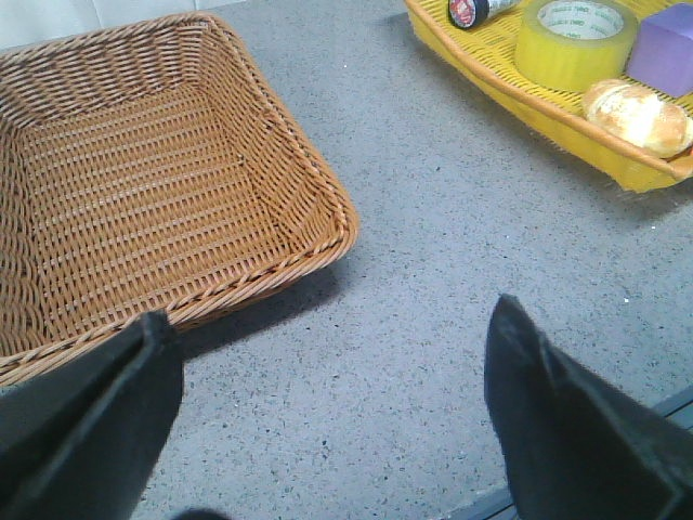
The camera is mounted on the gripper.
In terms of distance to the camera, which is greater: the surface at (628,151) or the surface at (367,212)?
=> The surface at (367,212).
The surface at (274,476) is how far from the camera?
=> 30 centimetres.
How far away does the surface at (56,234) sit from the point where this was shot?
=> 40 centimetres.
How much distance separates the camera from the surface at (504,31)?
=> 61 centimetres.
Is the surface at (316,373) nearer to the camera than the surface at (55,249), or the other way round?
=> The surface at (316,373).
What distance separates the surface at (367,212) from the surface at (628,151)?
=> 19 centimetres.
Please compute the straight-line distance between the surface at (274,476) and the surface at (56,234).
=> 25 centimetres.
